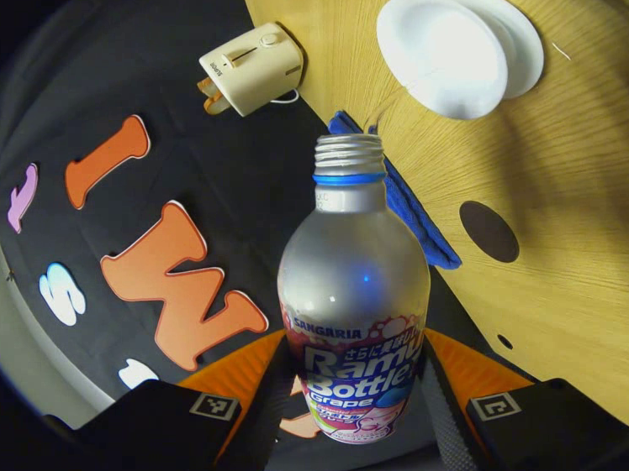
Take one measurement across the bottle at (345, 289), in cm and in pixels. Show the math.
True size ≈ 6.0 cm
Edges: (277, 289), (430, 289)
Apparent size = 430 − 277 = 153 px
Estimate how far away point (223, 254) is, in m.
0.50
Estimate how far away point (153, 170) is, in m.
0.52
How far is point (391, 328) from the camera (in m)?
0.09
